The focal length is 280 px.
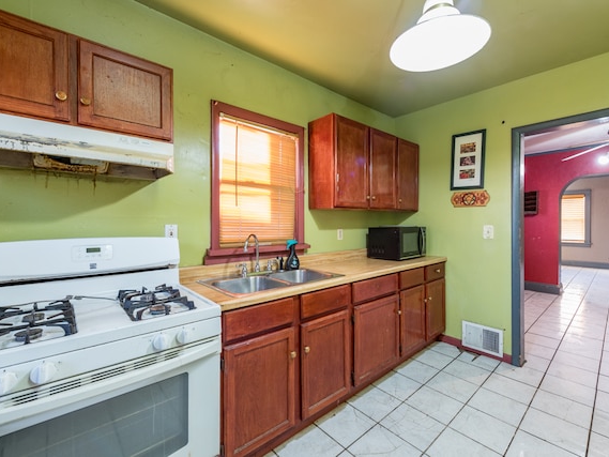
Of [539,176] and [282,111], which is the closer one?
[282,111]

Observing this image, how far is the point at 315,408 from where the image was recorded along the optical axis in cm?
172

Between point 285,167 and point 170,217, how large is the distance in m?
0.97

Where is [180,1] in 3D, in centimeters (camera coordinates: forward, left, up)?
(165, 70, 129)

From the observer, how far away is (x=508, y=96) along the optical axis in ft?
8.10

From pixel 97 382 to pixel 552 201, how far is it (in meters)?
6.22

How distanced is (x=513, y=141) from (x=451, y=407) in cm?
225

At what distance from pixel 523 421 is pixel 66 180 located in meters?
2.98

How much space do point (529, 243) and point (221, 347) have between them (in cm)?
561

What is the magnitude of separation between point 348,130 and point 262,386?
1.96 meters

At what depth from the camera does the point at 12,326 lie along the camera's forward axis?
3.44 feet

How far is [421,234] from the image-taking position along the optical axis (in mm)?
2851

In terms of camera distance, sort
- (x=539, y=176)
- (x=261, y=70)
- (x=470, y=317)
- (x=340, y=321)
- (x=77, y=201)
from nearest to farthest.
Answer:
(x=77, y=201) → (x=340, y=321) → (x=261, y=70) → (x=470, y=317) → (x=539, y=176)

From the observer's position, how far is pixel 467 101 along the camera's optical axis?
273 centimetres

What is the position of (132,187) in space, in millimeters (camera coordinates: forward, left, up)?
(1670, 976, 231)

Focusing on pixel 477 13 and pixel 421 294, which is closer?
pixel 477 13

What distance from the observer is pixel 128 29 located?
1.67m

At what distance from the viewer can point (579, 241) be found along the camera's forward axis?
6964 mm

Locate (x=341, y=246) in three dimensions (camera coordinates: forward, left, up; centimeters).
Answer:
(280, -38, -18)

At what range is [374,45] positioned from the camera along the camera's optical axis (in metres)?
1.95

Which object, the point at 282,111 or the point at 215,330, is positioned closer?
the point at 215,330

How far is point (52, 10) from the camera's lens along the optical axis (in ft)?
4.83

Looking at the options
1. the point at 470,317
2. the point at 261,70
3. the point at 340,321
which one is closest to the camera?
the point at 340,321
